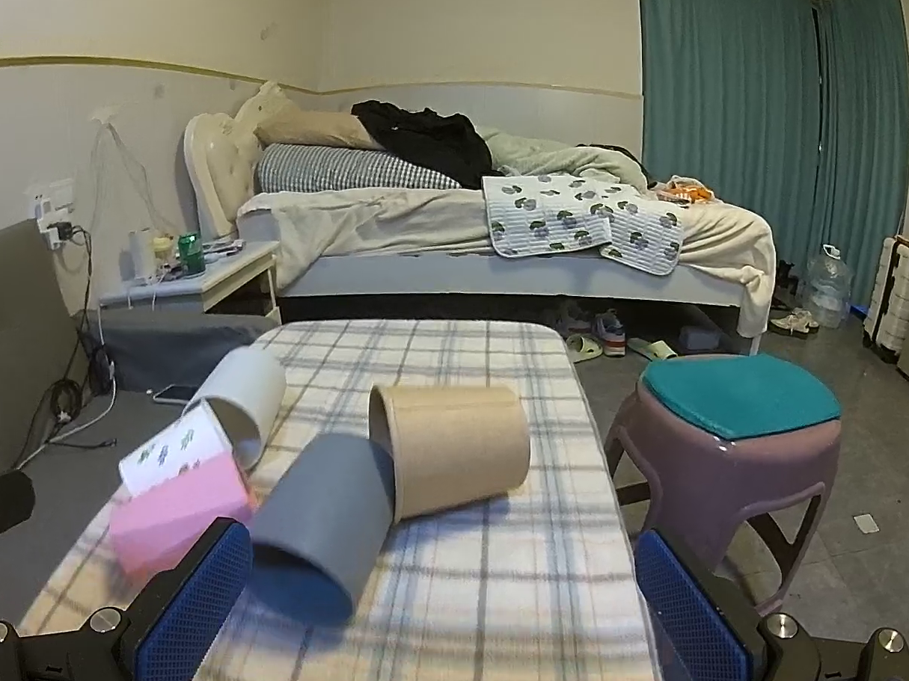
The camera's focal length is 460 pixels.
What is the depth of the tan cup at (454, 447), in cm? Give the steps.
Actual size ≈ 7.5 cm
Opposite edges: (439, 386), (469, 503)
Apparent size = √((469 − 439)² + (503 − 386)²) = 121 px
Depth = focal length × actual size ÷ apparent size = 460 × 7.5 ÷ 121 = 28.5 cm
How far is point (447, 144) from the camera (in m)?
1.54
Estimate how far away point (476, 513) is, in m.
0.30
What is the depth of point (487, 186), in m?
1.42
